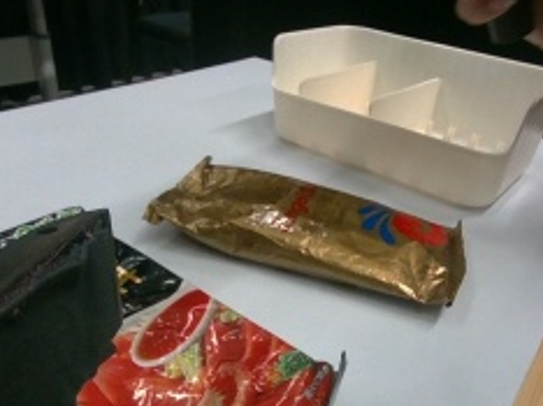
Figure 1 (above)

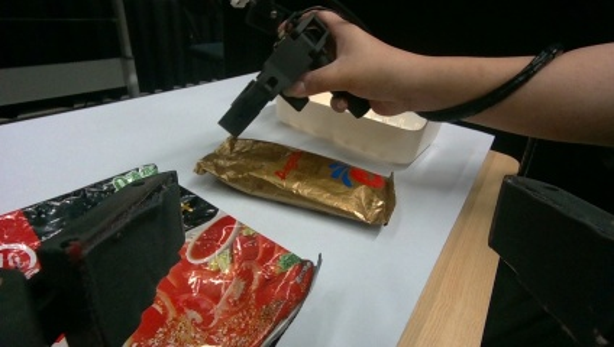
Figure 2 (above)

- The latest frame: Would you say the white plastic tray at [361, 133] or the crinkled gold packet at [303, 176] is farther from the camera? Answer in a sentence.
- From the camera's viewpoint, the farther of the white plastic tray at [361, 133] and the crinkled gold packet at [303, 176] is the white plastic tray.
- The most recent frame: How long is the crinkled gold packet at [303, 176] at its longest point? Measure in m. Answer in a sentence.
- In the real world, the longest dimension of the crinkled gold packet at [303, 176] is about 0.19 metres.
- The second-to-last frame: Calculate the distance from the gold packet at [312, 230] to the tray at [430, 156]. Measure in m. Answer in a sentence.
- Measured point to point, the gold packet at [312, 230] and the tray at [430, 156] are 0.13 metres apart.
